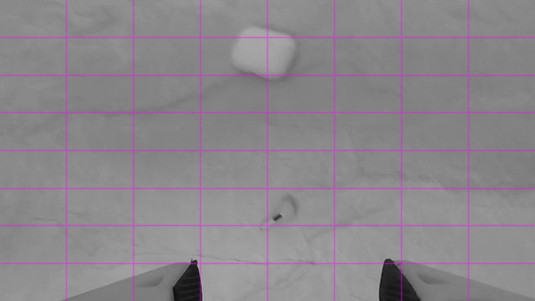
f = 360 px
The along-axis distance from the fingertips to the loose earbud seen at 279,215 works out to 17.5cm.
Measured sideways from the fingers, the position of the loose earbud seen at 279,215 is 0.6cm left.
